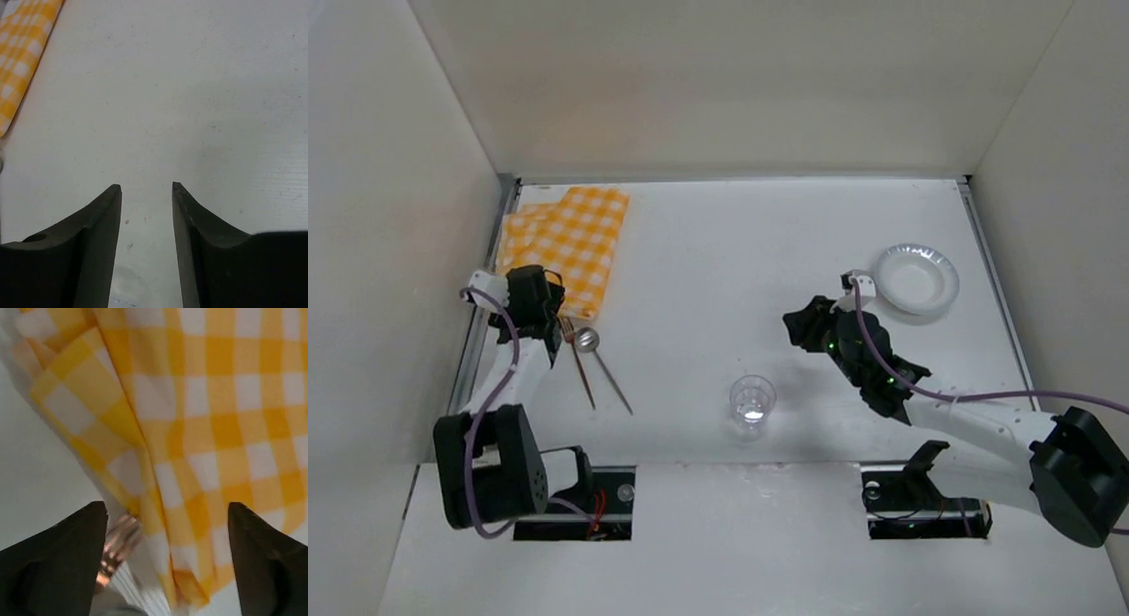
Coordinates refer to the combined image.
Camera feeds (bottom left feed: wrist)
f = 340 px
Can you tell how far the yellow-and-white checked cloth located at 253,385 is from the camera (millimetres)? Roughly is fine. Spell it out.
Two hundred fifty-one millimetres.
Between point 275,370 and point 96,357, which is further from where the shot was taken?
Point 275,370.
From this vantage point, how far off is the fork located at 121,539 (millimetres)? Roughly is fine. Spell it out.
Two hundred twenty-seven millimetres.
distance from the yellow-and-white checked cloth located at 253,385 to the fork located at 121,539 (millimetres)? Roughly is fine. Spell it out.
One hundred forty-five millimetres.
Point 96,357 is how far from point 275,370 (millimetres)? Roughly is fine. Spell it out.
One hundred forty-nine millimetres.
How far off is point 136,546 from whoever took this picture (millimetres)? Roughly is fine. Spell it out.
Two hundred forty millimetres.
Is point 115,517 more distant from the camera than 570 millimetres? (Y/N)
N.
